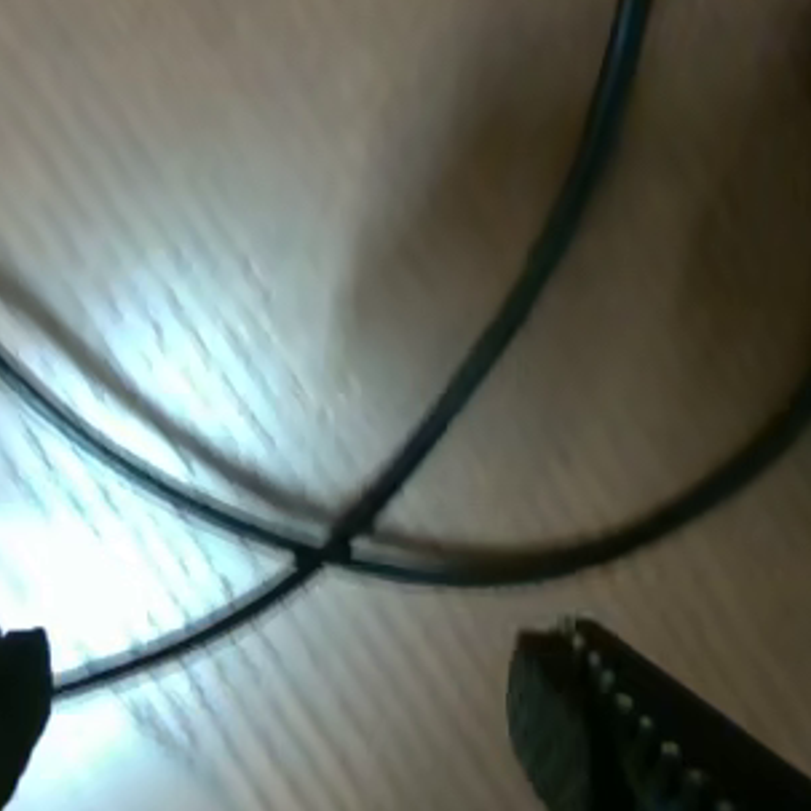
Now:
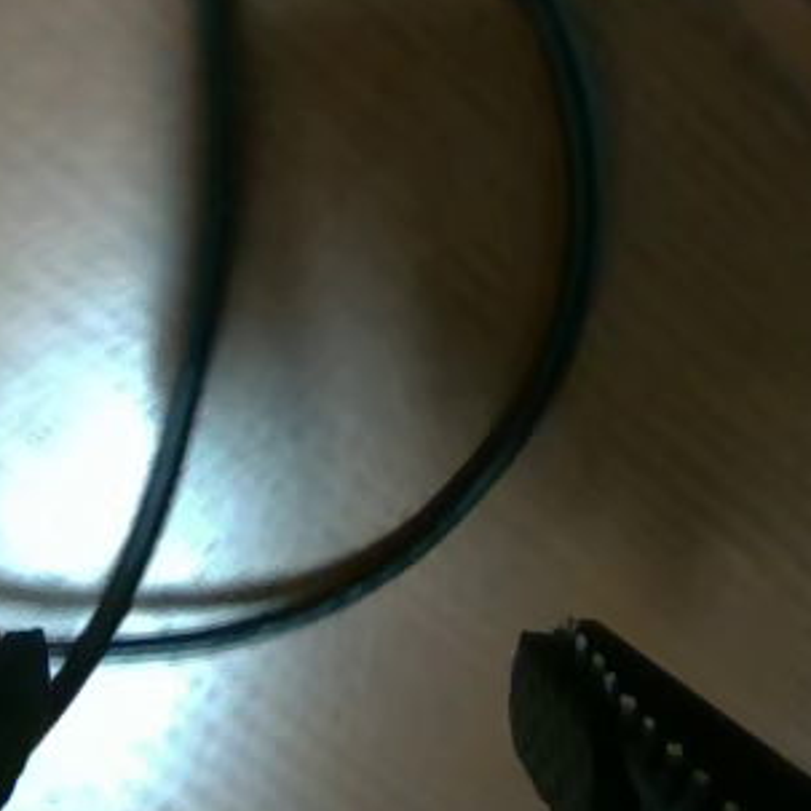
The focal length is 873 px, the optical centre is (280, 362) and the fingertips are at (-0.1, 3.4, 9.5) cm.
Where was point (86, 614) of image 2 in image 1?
[321, 527]
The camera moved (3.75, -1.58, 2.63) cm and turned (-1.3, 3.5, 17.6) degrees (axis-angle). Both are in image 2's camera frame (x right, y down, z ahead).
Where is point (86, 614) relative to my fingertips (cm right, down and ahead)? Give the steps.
In image 1: (321, 527)
Lens distortion: small
Without the rotation = (321, 527) rotated by (1.3, -3.5, -17.6) degrees = (313, 495)
Disparity in x = 313 - 86 = 227 px
Pixels from centre = 313 - 280 = 33 px
Depth = (focal length * move right - pixels from centre * move ahead) / disparity = (873 * 3.75 - 33 * 2.63) / 227 = (3273.75 - 86.79) / 227 = 3186.96 / 227 = 14.0 cm
Right of the camera = (x - centre x) * depth / focal length = (86 - 280) * 14.0 / 873 = -3.1 cm
Down from the camera = (y - centre y) * depth / focal length = (614 - 362) * 14.0 / 873 = 4.0 cm
Offset = (right, down, depth) - fingertips = (-3.1, 4.0, 14.0) - (-0.1, 3.4, 9.5) = (-3.0, 0.6, 4.5) cm
Between the fingers? no
